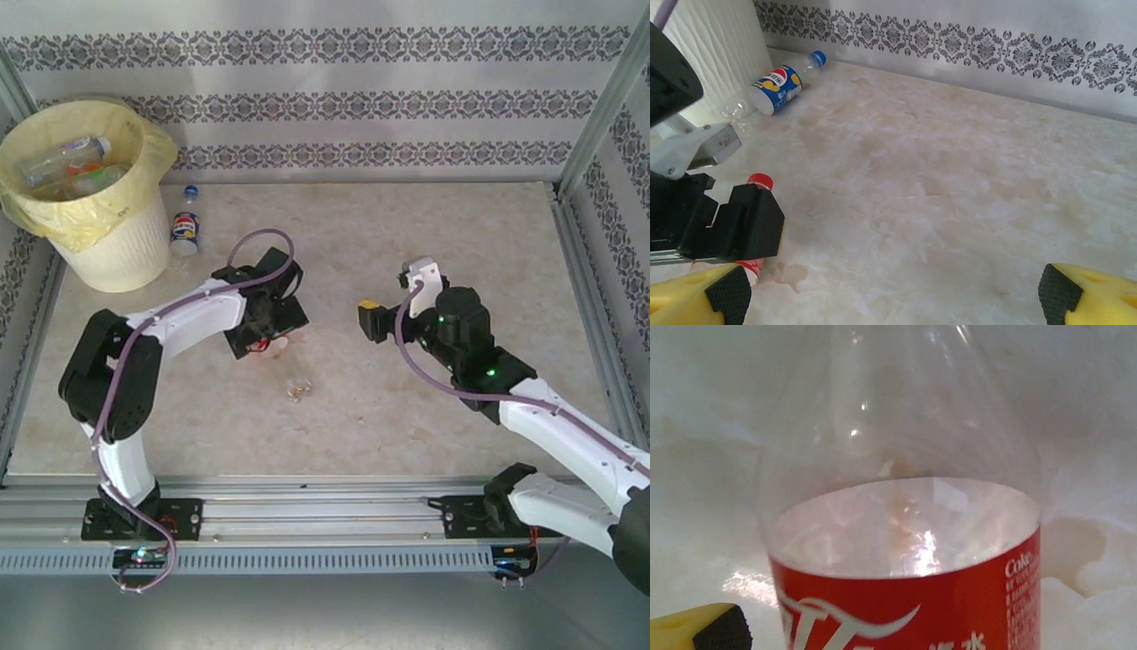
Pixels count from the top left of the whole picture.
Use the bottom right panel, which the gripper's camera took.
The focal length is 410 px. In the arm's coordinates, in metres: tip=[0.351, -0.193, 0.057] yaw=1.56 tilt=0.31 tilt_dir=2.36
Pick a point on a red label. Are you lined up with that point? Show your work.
Red label: at (907, 642)
Spot straight below the gripper: (945, 627)
Gap right in the picture ≈ -0.011 m
Gap up in the picture ≈ 0.012 m (measured in the arm's xy plane; from this camera angle, the point appears below the landing spot)
Picture right, in the arm's axes = (cos(yaw), sin(yaw)) = (cos(1.56), sin(1.56)) = (0.011, 1.000)
Picture up, in the arm's axes = (-sin(yaw), cos(yaw)) = (-1.000, 0.011)
Move = gap right × picture right + gap up × picture up = -0.011 × (0.011, 1.000) + 0.012 × (-1.000, 0.011) = (-0.012, -0.011) m
Goal = tip + move = (0.351, -0.193) + (-0.012, -0.011) = (0.339, -0.204) m
Length of the move = √((-0.012)² + (-0.011)²) = 0.016 m
Lined up (within 0.02 m)? 0.016 < 0.02, so yes
